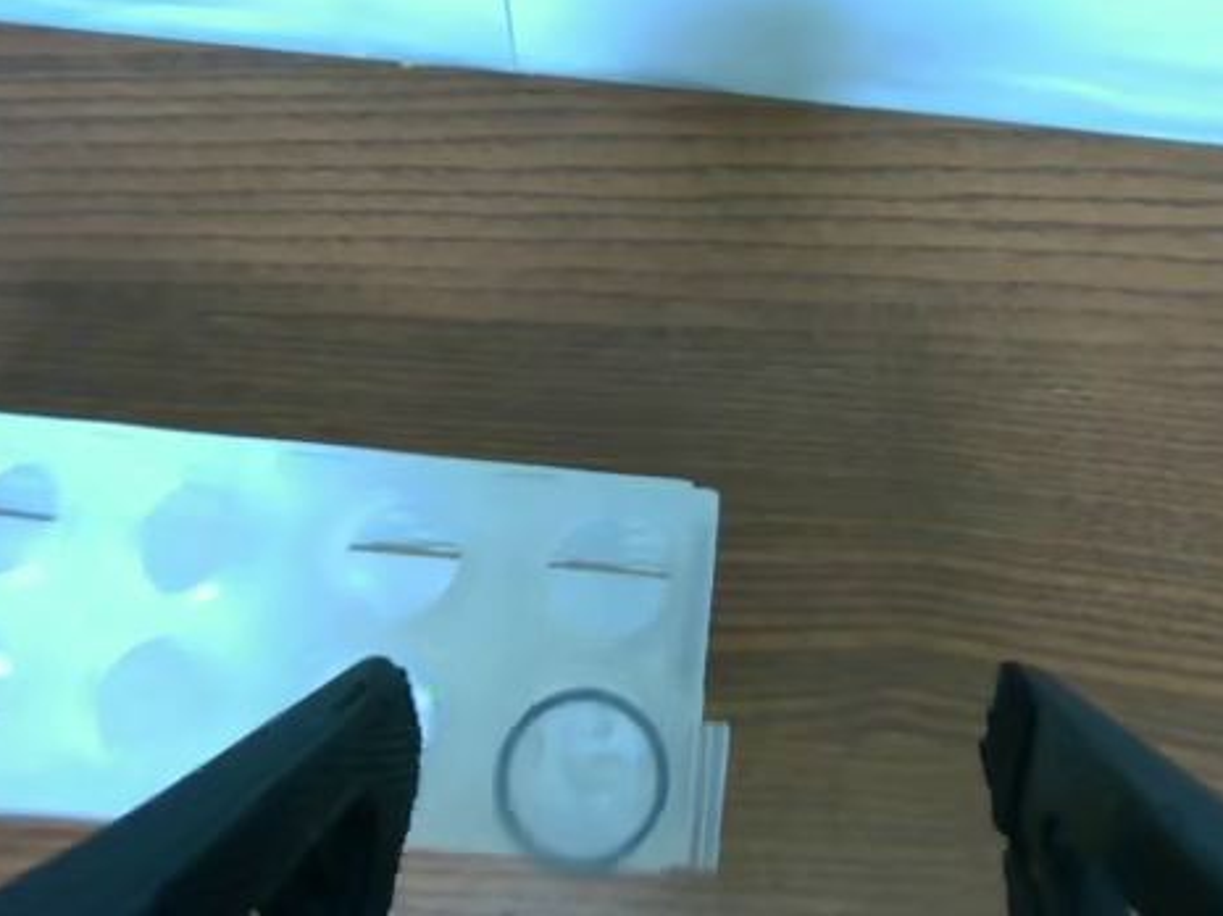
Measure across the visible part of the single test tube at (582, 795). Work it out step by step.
Actual size ≈ 2.6 cm
Opposite edges: (582, 688), (582, 867)
Size in the image = 867 - 688 = 179 px
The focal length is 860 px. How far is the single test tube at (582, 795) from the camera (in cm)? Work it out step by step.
Depth = focal length × actual size / size in the image = 860 × 2.6 / 179 = 12.5 cm
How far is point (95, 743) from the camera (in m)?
0.125
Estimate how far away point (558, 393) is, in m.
0.231
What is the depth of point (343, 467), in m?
0.131
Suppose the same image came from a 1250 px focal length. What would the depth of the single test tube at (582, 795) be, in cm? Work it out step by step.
Depth = focal length × actual size / size in the image = 1250 × 2.6 / 179 = 18.2 cm
